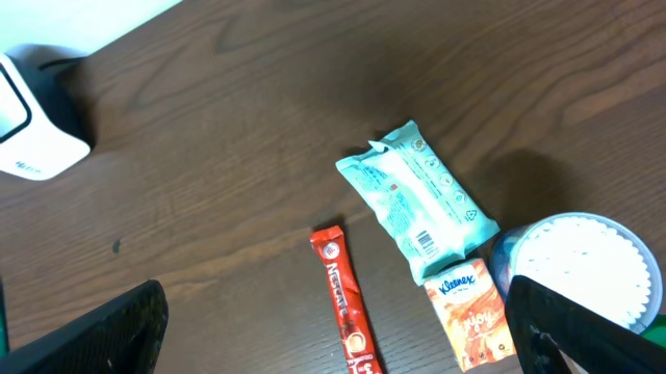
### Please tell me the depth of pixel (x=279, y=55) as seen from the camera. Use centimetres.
That's 38.5 centimetres.

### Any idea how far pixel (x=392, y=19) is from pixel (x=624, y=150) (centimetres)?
It's about 24.9 centimetres.

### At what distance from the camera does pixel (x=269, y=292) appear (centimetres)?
It's roughly 33.6 centimetres from the lens.

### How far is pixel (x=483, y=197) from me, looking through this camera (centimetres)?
Looks like 30.7 centimetres.

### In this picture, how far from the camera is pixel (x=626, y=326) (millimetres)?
The depth is 199 millimetres.

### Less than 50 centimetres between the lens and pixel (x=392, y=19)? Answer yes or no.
Yes

